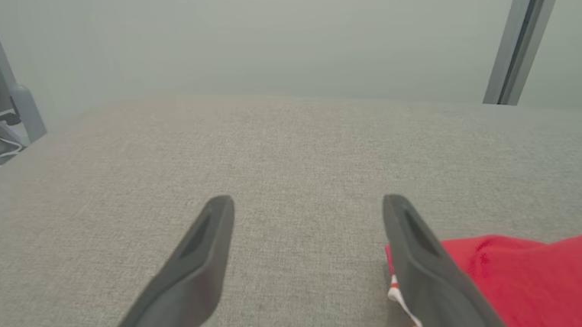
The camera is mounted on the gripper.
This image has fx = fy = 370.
Q1. how far away is the spot at column 94, row 58 from the camera in this shot
Answer in cm. A rough figure will do. Spell it out.
A1. Seventy-four centimetres.

Q2. I'd like the distance from the camera to the spot at column 467, row 202. Answer in cm. A rough figure will do. Spell it out.
A2. Twenty-four centimetres.

Q3. I'd like the distance from the camera to the spot at column 33, row 197. Answer in cm. A rough figure will do. Spell it out.
A3. Twenty-eight centimetres.

Q4. Less than 20 centimetres between the lens and the spot at column 202, row 153?
A4. No.

Q5. Estimate the camera's range to the spot at column 128, row 100. Answer in cm. A rough figure will do. Spell it out.
A5. Forty-four centimetres.

Q6. How far back from the spot at column 175, row 271 is the spot at column 451, row 62 along the optical axis, in cm? A rough figure will do. Spell it out.
A6. Fifty-eight centimetres.

